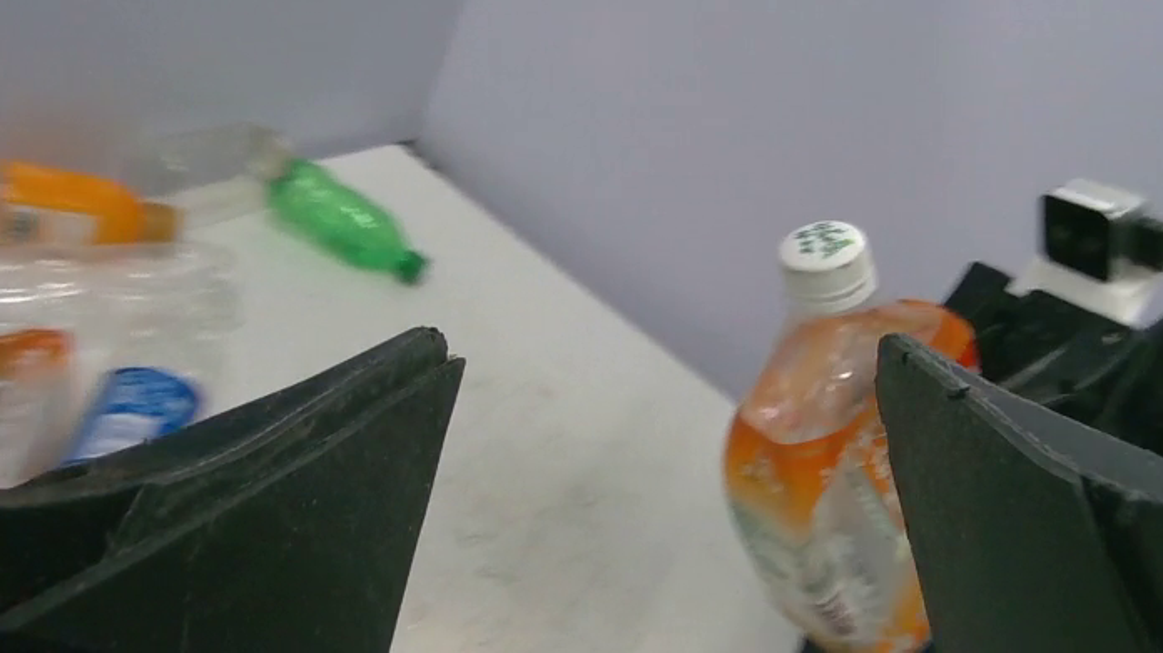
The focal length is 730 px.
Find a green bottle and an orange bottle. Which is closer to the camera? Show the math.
Green bottle: pixel (316, 202), depth ≈ 68.2 cm
Orange bottle: pixel (66, 209), depth ≈ 53.2 cm
Depths: 53.2 < 68.2
Closer: orange bottle
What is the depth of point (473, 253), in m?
0.826
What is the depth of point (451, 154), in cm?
96.1
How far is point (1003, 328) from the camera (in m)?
0.350
